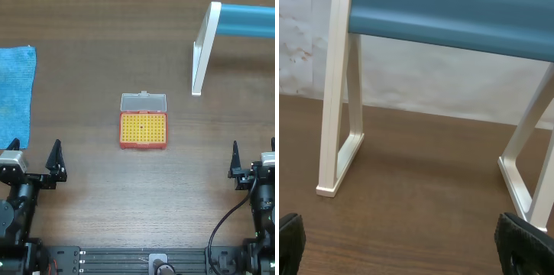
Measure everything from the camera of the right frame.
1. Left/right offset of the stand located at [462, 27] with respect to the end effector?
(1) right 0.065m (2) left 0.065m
1
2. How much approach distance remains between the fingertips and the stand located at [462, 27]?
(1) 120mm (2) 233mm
2
